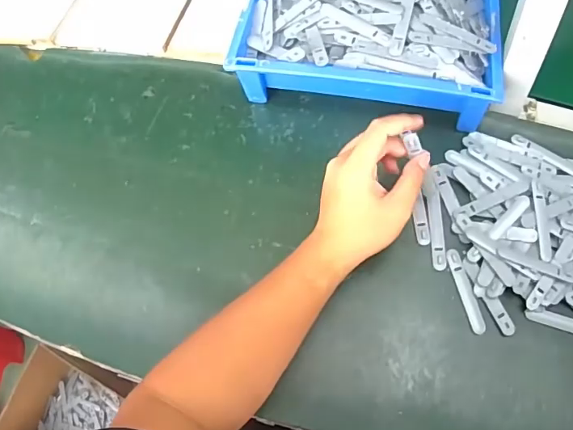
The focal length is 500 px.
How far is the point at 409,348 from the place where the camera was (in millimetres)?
477

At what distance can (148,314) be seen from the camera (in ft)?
1.707

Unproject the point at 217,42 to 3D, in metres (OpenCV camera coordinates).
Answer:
(-0.093, -0.234, 0.641)

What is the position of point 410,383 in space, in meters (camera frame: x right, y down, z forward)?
(0.123, 0.169, 0.465)

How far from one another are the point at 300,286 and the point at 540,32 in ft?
1.132

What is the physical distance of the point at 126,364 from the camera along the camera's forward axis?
505 mm

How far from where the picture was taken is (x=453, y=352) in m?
0.470

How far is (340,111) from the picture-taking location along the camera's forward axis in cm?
59.3

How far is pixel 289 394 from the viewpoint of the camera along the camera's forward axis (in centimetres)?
47.4

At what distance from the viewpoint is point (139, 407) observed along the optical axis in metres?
0.393

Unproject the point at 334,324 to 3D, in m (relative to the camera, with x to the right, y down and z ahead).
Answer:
(0.049, 0.111, 0.494)

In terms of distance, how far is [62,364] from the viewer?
1.133m

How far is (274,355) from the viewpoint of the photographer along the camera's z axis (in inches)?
17.20
